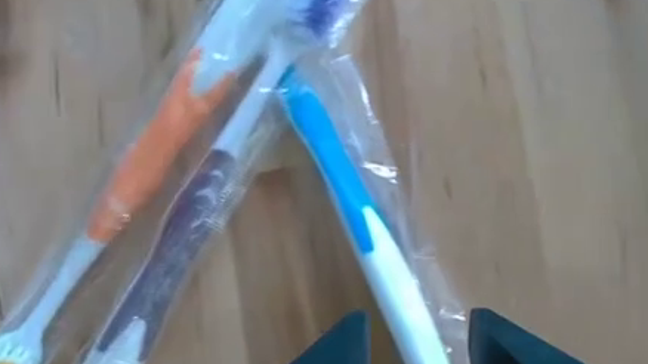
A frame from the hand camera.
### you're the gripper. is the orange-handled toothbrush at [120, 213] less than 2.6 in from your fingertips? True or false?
false

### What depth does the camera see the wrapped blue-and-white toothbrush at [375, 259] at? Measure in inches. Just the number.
4.9

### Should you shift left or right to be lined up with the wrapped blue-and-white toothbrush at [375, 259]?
left

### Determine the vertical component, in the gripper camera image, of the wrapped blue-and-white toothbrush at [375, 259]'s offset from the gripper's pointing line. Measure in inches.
0.3 up

